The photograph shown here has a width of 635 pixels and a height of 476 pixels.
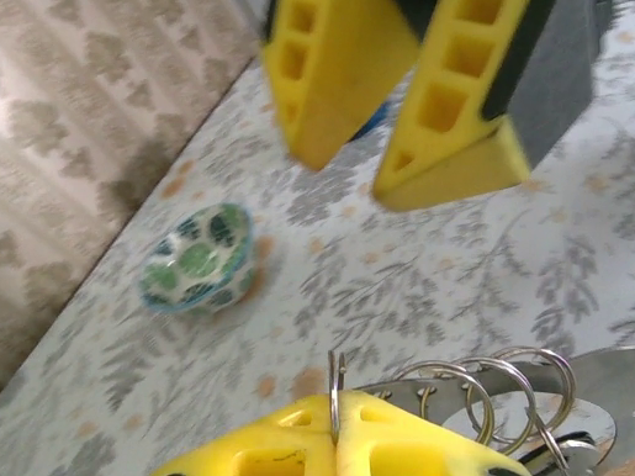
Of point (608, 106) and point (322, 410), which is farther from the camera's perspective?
point (608, 106)

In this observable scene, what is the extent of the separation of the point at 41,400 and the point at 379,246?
38.3 centimetres

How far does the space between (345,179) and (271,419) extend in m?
0.428

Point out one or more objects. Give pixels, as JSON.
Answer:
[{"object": "keyring", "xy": [509, 390]}]

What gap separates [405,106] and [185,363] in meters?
0.374

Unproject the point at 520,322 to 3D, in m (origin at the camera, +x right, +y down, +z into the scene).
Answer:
(0.133, 0.055, 0.310)

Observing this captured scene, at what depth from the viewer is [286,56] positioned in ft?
0.455

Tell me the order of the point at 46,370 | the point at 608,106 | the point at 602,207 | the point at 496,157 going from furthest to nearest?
the point at 46,370, the point at 608,106, the point at 602,207, the point at 496,157

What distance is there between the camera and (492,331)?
31.5 centimetres

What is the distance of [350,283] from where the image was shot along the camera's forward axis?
401 millimetres

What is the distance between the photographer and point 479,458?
66 millimetres

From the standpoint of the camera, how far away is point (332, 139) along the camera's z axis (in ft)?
0.488

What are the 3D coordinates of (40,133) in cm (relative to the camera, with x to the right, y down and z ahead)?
(-33.6, -12.6, 58.6)

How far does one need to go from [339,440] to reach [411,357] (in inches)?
10.70

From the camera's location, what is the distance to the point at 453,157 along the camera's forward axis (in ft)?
0.358

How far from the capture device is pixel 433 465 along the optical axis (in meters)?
0.070

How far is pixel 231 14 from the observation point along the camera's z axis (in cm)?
82.6

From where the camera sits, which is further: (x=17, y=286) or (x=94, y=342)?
(x=17, y=286)
